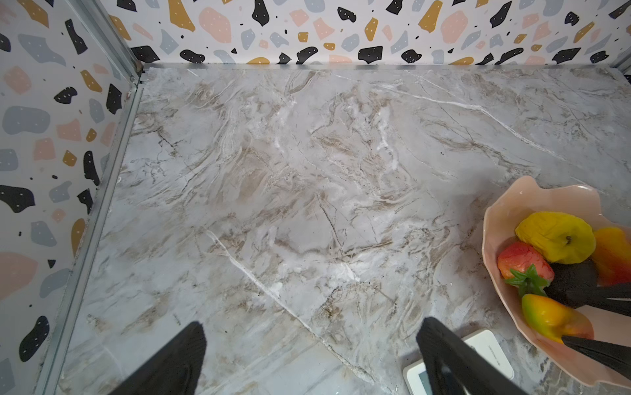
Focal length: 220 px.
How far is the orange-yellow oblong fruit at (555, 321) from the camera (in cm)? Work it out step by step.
Physical size ≈ 4.1 cm
Opposite edges: (547, 339), (563, 305)
Size in pixels = √((563 - 547)² + (339 - 305)²) = 38 px
Distance from the camera = focal length × physical size / size in pixels = 220 × 4.1 / 38 = 23.7 cm
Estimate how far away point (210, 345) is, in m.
0.28
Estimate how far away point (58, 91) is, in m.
0.35
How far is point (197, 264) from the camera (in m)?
0.32
